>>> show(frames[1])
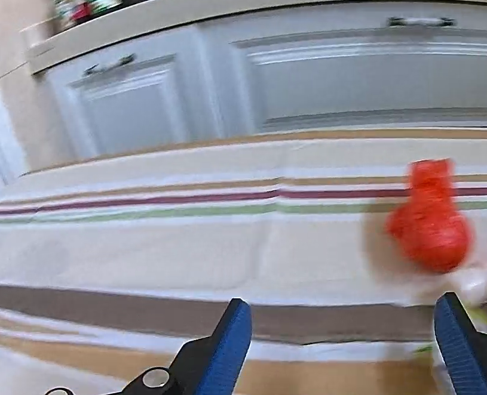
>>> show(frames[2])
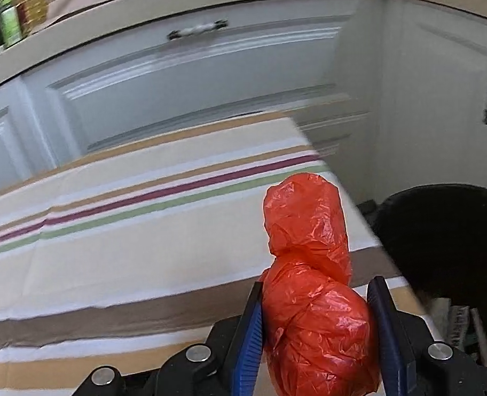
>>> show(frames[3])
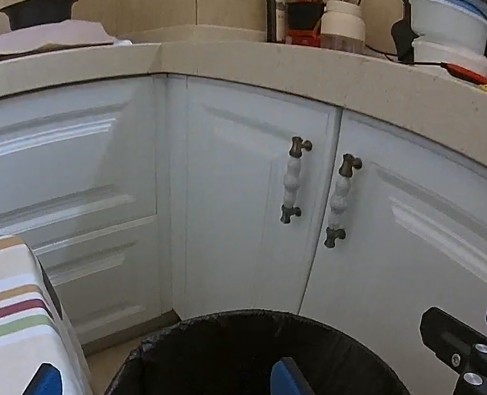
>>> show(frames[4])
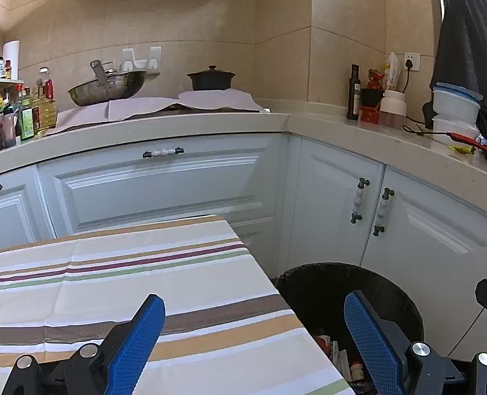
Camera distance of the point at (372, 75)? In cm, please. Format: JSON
{"result_cm": 85.8}

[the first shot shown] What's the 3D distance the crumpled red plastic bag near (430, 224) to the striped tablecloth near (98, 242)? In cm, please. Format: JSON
{"result_cm": 27.6}

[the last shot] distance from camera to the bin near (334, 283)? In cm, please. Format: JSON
{"result_cm": 46.5}

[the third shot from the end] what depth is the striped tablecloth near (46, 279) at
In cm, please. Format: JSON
{"result_cm": 24.4}

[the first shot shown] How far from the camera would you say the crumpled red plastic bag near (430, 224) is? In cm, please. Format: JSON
{"result_cm": 19.4}

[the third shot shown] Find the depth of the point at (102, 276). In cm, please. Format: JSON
{"result_cm": 73.4}

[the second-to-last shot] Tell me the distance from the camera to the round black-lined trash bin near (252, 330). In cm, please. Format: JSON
{"result_cm": 32.6}

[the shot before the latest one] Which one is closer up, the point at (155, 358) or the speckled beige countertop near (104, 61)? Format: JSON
{"result": "point at (155, 358)"}

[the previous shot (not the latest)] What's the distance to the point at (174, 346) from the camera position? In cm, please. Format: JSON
{"result_cm": 28.8}

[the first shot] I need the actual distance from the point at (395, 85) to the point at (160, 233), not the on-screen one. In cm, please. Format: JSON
{"result_cm": 52.0}

